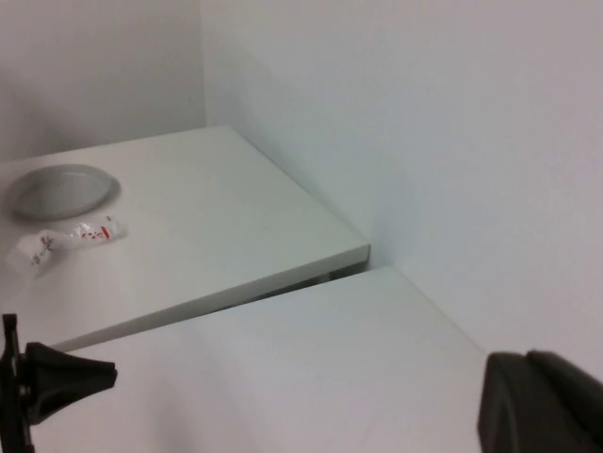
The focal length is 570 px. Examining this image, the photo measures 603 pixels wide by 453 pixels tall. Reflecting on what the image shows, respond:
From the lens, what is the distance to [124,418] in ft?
2.07

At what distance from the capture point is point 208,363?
69.9 centimetres

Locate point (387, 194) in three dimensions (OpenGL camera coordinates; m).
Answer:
(0.139, 0.057, -0.845)

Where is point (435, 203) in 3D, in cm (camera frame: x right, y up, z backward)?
(18.6, 3.9, -75.0)

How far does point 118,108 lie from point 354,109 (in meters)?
0.68

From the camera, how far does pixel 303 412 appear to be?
0.64 meters

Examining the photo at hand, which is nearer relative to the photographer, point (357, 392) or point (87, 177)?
point (357, 392)

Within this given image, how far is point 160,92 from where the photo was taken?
1.35 meters

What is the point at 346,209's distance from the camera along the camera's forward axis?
963mm

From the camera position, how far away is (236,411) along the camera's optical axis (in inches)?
25.19

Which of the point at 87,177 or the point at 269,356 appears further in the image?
the point at 87,177

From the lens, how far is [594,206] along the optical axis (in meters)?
0.54

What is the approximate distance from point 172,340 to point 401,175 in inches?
15.07

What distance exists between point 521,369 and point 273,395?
582 millimetres

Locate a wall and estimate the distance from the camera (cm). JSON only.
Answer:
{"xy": [471, 142], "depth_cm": 66.2}

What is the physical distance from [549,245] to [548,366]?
54.2 cm

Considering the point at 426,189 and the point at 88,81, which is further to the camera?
the point at 88,81

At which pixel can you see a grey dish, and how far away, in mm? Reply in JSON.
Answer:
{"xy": [61, 189], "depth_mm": 1025}

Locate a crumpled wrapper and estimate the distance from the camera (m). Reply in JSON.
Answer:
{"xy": [66, 241], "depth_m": 0.866}

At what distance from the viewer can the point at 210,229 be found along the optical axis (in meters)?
0.91
